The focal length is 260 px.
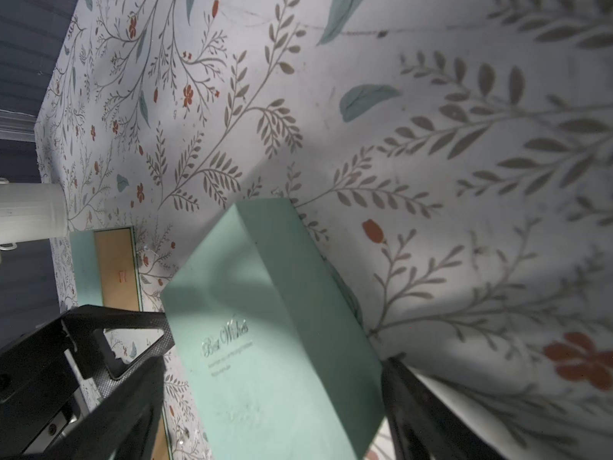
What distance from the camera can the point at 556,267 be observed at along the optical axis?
83mm

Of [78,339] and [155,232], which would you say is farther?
[155,232]

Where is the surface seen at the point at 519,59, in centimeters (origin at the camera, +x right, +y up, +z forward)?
(6.1, 4.6, 8.2)

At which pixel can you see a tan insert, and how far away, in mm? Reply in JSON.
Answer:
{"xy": [114, 270], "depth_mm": 228}

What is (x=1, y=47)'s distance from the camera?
1.138 feet

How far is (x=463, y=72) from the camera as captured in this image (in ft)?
0.29

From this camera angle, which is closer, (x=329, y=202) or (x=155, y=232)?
(x=329, y=202)

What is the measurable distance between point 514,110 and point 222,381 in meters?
0.14

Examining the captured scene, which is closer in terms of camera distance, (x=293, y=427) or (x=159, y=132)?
(x=293, y=427)

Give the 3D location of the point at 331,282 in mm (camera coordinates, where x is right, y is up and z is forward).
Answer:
(10, -22, 119)

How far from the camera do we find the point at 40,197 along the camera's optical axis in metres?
0.37

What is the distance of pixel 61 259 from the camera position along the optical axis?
455 millimetres

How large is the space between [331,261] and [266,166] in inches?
2.33

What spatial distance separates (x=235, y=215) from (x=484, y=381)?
0.10 meters

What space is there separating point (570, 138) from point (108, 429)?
141mm

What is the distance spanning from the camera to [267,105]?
134 millimetres

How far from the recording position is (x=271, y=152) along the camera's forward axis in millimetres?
135

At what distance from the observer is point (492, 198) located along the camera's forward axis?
0.09 meters
